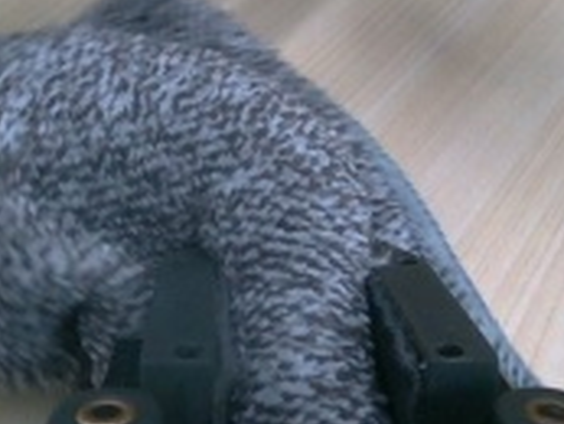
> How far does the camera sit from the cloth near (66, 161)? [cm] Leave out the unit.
9
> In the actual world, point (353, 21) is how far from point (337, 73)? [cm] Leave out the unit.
2
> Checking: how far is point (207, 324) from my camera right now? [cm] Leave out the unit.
8
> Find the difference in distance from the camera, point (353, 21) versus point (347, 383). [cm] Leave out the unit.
11
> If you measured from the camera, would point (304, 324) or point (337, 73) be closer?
point (304, 324)
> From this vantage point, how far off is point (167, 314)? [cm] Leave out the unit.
8
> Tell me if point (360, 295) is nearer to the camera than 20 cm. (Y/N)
Y
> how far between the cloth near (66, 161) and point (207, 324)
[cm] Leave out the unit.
3
